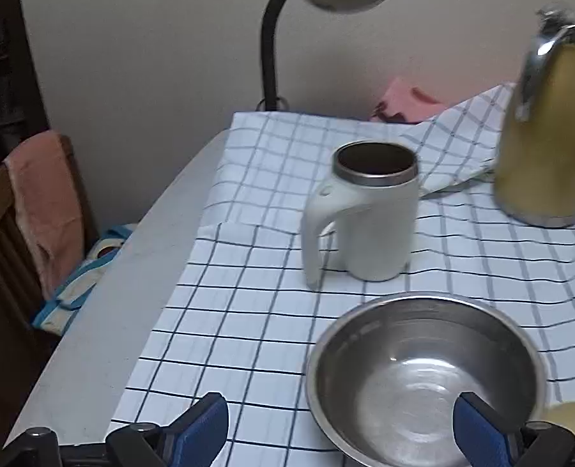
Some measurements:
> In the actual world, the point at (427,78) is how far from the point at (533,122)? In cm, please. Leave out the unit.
41.9
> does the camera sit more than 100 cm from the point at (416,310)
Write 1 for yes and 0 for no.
0
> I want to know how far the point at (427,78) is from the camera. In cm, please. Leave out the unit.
89.3
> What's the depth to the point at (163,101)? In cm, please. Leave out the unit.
100.8
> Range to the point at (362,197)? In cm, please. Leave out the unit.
44.3
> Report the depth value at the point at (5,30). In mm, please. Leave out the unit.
2095
